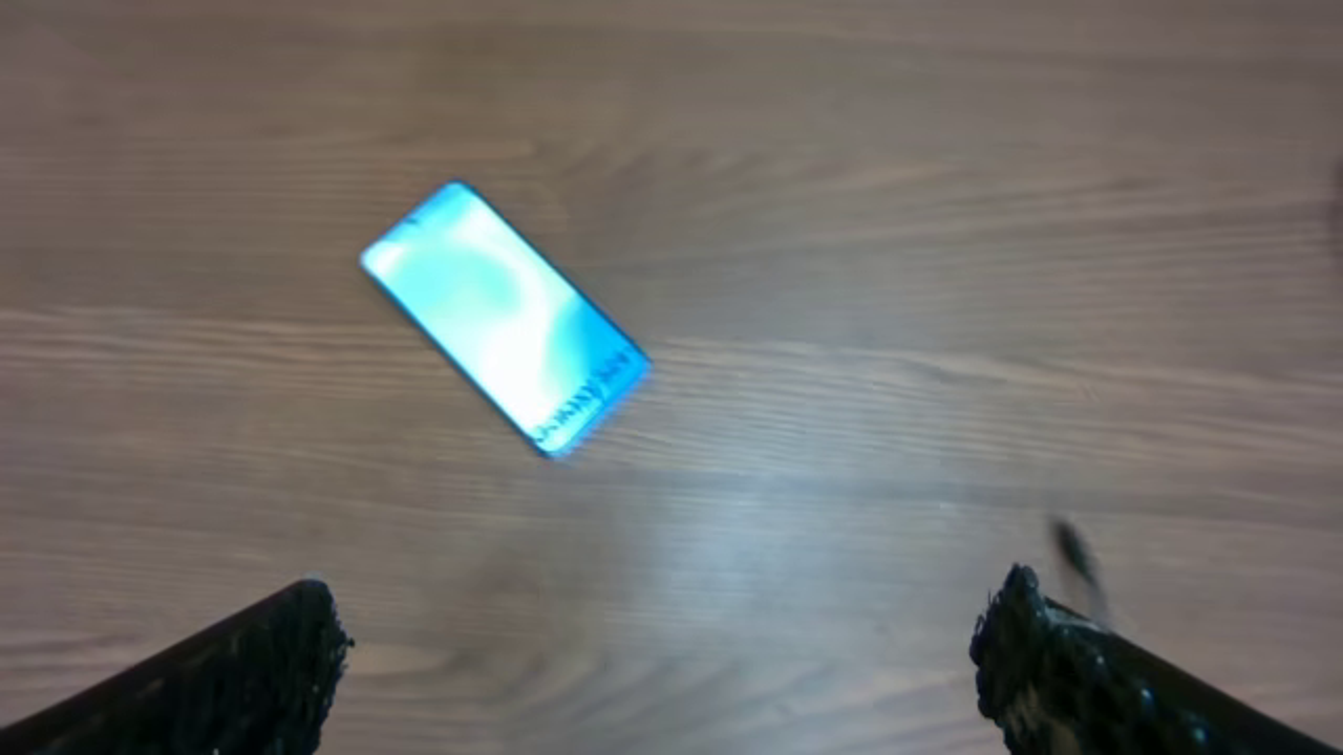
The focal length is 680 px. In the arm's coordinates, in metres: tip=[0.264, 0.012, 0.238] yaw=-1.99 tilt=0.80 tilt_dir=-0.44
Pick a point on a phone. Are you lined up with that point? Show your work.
Phone: at (525, 334)
Where the gripper would land, going straight down: (655, 621)
Error right in the picture ~ -0.072 m
Error up in the picture ~ 0.143 m
Picture right, in the arm's axes = (cos(yaw), sin(yaw)) = (cos(-1.99), sin(-1.99)) = (-0.407, -0.913)
Picture up, in the arm's axes = (-sin(yaw), cos(yaw)) = (0.913, -0.407)
Move = error right * picture right + error up * picture up = -0.072 * (-0.407, -0.913) + 0.143 * (0.913, -0.407) = (0.160, 0.008) m
Target = tip + move = (0.264, 0.012) + (0.160, 0.008) = (0.424, 0.020) m
Length of the move = sqrt(0.160**2 + 0.008**2) = 0.160 m
Lined up (within 0.02 m)? 0.160 >= 0.02, so no
